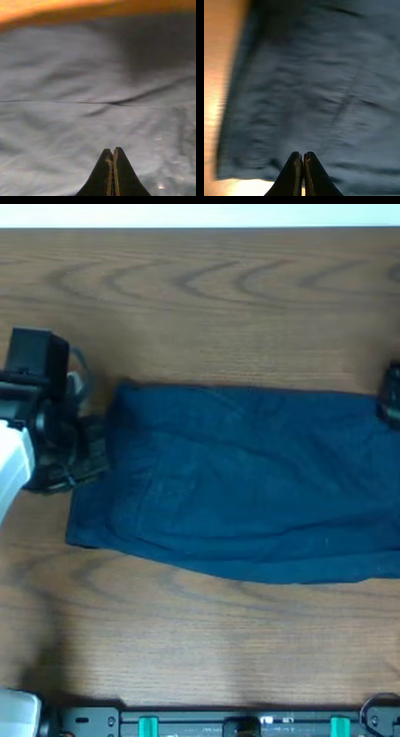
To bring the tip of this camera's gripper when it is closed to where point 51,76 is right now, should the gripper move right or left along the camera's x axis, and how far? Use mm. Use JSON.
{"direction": "left", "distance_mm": 51}

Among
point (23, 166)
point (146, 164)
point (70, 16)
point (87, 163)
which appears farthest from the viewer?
point (23, 166)

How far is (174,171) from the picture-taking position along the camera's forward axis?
183mm

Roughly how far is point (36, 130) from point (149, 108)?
13.2 cm

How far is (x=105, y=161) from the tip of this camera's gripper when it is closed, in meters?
0.017

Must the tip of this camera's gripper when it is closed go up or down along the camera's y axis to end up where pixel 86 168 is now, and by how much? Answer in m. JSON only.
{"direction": "down", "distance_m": 0.052}

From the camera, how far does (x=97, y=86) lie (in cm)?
16.3

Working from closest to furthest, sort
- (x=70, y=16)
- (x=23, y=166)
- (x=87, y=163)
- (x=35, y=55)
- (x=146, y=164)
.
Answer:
1. (x=70, y=16)
2. (x=35, y=55)
3. (x=146, y=164)
4. (x=87, y=163)
5. (x=23, y=166)

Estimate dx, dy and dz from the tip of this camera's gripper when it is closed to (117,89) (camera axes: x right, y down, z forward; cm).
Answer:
(1.1, -4.2, 6.5)

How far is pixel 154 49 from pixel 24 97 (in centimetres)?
13.9

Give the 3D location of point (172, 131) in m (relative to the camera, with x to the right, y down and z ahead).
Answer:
(0.071, 0.032, 0.163)

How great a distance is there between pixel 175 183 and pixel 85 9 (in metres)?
0.197

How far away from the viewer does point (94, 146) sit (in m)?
0.198

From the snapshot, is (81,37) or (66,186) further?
(66,186)

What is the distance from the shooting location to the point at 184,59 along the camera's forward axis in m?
0.133

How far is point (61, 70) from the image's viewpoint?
16.5 centimetres

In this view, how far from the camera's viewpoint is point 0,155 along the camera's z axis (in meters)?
0.242

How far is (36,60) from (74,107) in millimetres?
57

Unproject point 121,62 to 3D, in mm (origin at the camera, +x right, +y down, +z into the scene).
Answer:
(20, -30, 148)

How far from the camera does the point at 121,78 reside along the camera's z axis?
0.154 meters

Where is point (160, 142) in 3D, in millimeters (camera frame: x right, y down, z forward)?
(62, 44, 171)

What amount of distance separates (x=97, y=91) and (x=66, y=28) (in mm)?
59

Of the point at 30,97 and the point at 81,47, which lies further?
the point at 30,97

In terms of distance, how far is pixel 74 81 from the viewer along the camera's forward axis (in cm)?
16.7

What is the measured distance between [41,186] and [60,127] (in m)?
0.101

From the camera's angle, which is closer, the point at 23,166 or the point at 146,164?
the point at 146,164

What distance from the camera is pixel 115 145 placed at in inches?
7.43
